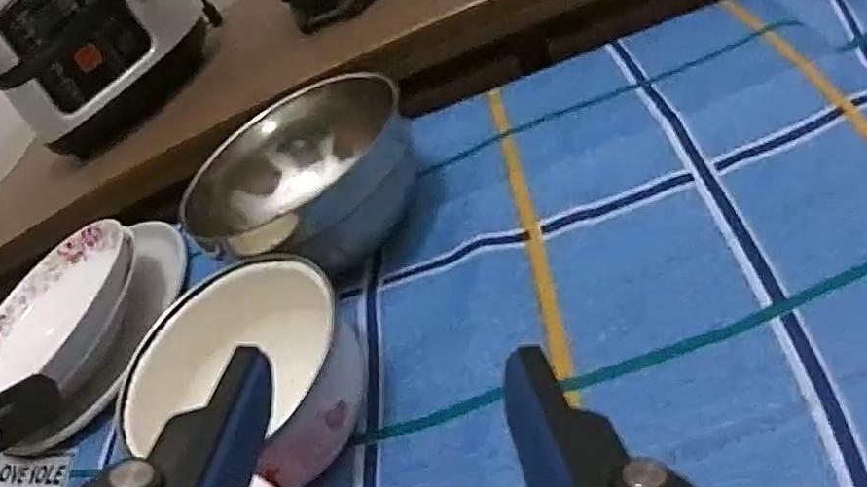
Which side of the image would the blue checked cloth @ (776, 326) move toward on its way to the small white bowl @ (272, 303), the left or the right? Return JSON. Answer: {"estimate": "left"}
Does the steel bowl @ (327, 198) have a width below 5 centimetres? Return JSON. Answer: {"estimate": false}
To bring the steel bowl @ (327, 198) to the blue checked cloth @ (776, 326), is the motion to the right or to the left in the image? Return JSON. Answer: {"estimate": "right"}
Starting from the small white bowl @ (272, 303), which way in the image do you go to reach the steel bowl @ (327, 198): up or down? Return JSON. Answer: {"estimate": "up"}
